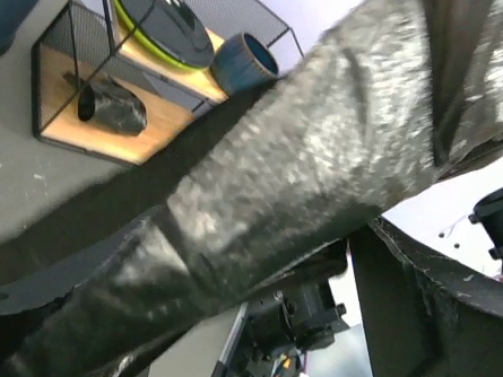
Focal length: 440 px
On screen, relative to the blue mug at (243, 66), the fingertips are lower.
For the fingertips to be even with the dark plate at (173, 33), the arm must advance 35.0 cm.
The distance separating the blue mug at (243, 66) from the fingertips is 43.3 cm.
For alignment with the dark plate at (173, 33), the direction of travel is left.
